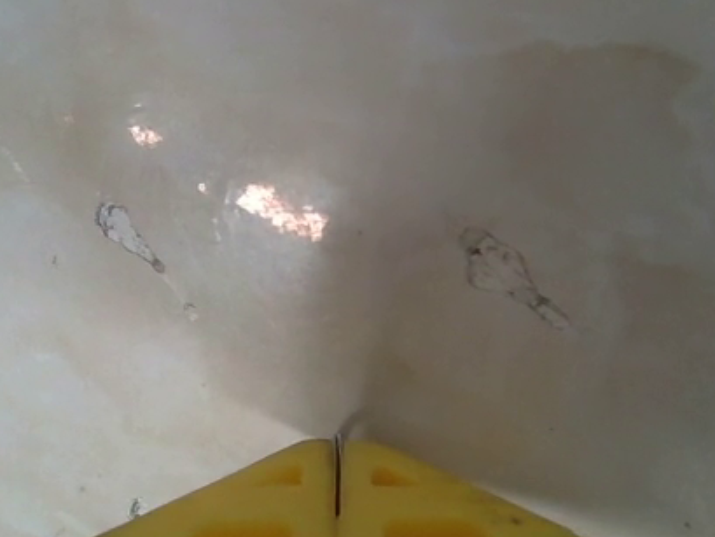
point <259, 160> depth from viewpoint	3.4 inches
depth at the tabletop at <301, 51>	3.1 inches
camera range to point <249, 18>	3.1 inches
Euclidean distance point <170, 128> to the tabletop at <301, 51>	0.8 inches
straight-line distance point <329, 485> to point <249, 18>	2.2 inches
